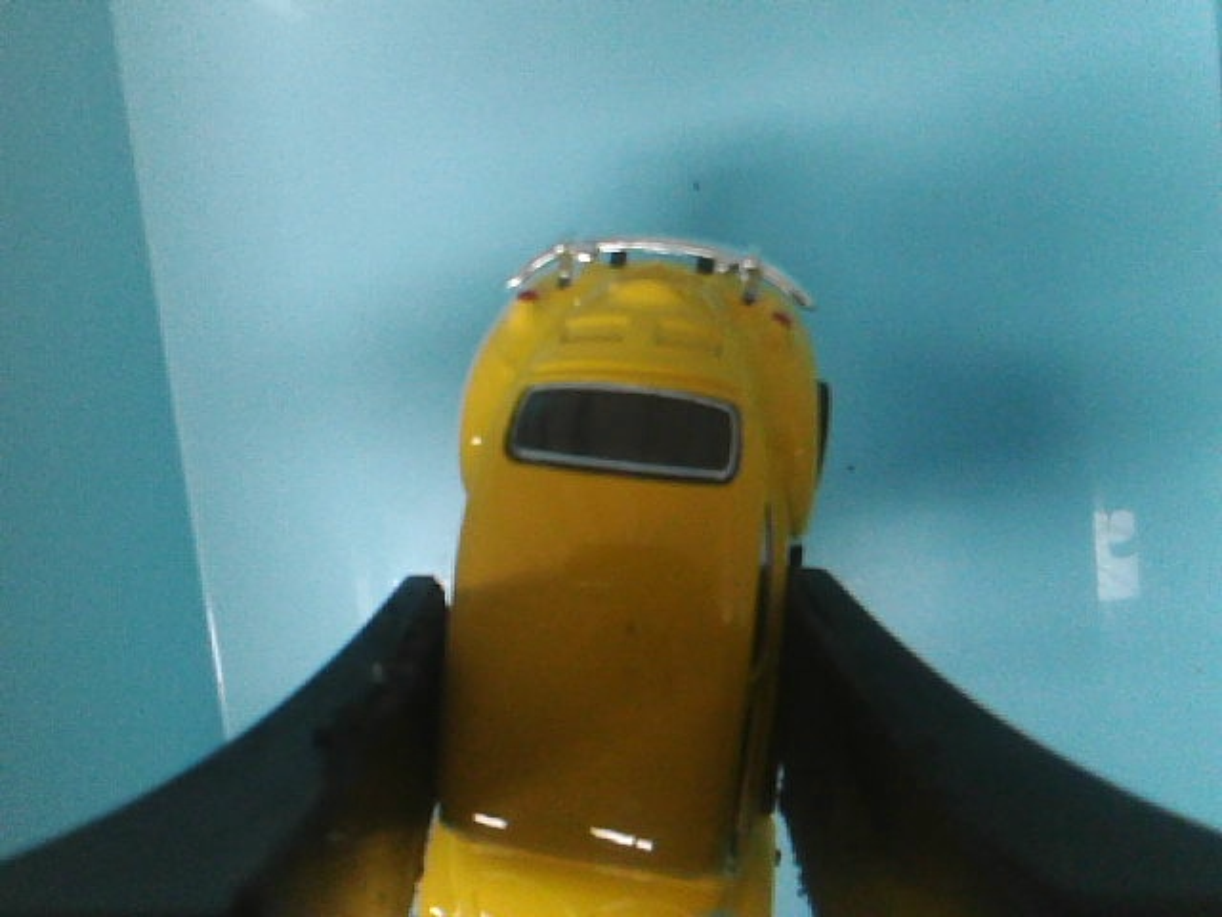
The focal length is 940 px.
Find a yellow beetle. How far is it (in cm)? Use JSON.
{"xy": [646, 411], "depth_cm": 10.7}
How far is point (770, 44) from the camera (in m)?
0.189
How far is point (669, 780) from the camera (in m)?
0.094
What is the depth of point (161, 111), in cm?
20.8
